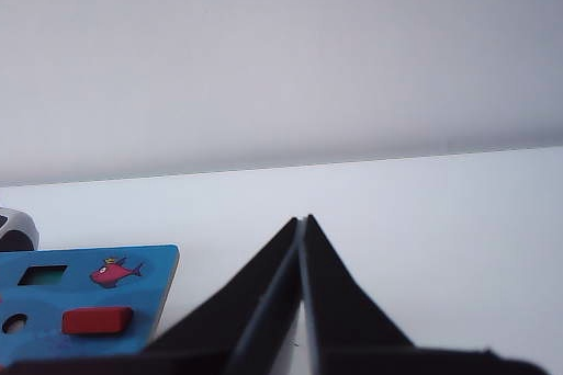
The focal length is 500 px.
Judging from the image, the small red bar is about 36mm long.
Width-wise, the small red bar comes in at 14mm.
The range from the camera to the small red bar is 264mm.
